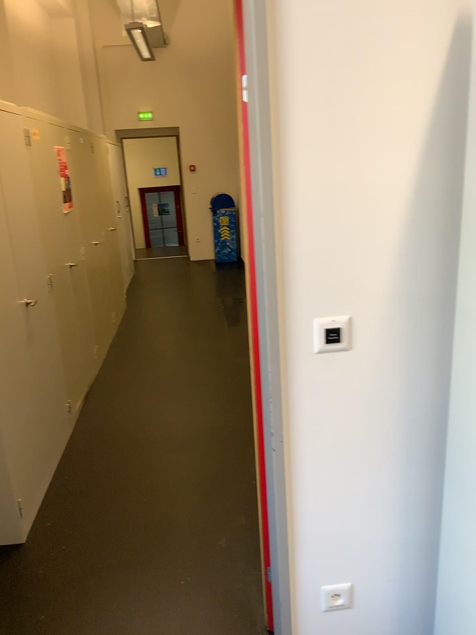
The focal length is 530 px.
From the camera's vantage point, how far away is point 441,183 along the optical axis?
1.23 meters

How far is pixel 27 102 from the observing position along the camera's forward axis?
4.36 m

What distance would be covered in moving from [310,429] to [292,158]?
68 cm

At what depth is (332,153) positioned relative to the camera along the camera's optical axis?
1.19 m

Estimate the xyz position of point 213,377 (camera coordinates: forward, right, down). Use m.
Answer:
(4.02, -0.18, 0.51)

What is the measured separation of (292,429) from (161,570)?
114cm

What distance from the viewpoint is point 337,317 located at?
129cm

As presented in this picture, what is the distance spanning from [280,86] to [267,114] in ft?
0.21

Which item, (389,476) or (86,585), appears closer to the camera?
(389,476)

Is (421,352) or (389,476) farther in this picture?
(389,476)

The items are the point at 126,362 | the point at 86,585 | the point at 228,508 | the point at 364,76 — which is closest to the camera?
the point at 364,76

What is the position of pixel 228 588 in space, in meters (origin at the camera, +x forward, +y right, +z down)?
(2.02, -0.03, 1.06)

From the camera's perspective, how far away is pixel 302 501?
143cm

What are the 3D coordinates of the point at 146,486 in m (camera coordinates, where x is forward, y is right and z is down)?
(2.68, -0.46, 0.89)

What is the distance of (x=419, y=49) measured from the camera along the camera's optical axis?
115 cm

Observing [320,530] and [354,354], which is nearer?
[354,354]

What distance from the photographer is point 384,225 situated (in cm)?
125

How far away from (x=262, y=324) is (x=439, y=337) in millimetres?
457

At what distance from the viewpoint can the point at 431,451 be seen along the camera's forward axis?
1437 millimetres

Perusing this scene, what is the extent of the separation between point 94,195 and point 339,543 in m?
3.99

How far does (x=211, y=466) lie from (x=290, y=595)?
137 centimetres

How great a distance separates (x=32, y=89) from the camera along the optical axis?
4434mm

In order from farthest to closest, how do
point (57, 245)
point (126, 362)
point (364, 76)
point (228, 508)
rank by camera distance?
point (126, 362) > point (57, 245) > point (228, 508) > point (364, 76)
